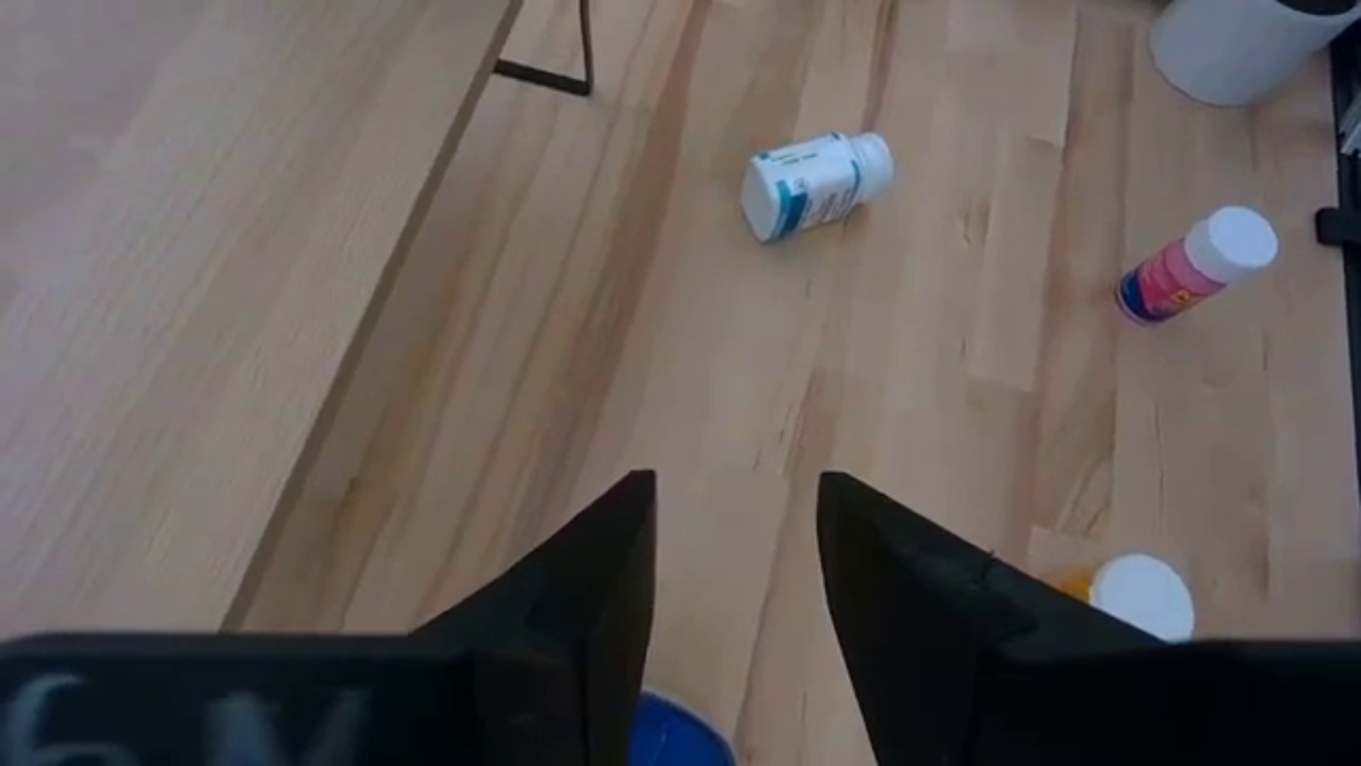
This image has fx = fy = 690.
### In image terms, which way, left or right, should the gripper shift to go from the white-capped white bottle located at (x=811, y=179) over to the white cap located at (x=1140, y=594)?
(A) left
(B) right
B

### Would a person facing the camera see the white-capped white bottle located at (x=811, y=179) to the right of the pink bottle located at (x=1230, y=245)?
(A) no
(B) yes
B

